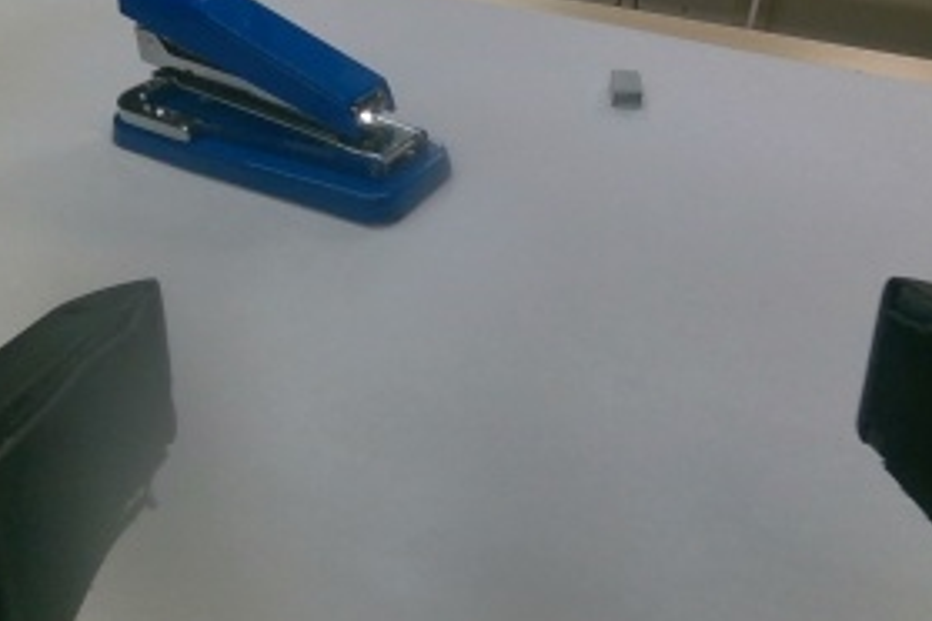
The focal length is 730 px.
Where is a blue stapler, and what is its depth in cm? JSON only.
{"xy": [262, 111], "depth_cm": 26.1}
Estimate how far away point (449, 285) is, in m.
0.217
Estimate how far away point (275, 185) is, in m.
0.253
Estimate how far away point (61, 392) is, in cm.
6.7
